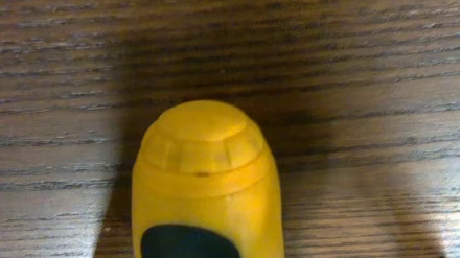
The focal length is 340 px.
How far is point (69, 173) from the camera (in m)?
0.08
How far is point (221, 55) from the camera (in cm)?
7.2
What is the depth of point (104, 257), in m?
0.09
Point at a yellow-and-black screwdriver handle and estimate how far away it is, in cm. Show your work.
Pixel: (207, 236)
Opposite edges: (133, 226), (280, 226)
Size in the image = 280 - 133 = 147 px
Actual size ≈ 2.5 cm
Distance = focal length * actual size / size in the image = 340 * 2.5 / 147 = 5.8 cm
